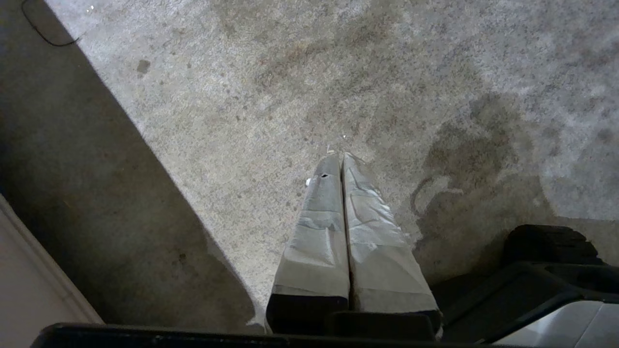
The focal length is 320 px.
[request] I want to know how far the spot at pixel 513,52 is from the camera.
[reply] 472 millimeters
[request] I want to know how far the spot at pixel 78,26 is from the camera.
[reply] 492 millimeters
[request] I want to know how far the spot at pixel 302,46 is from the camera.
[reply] 484 millimeters
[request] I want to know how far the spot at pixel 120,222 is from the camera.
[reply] 548 millimeters
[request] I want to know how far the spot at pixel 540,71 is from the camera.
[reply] 475 millimeters
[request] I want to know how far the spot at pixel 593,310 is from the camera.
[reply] 274 millimeters
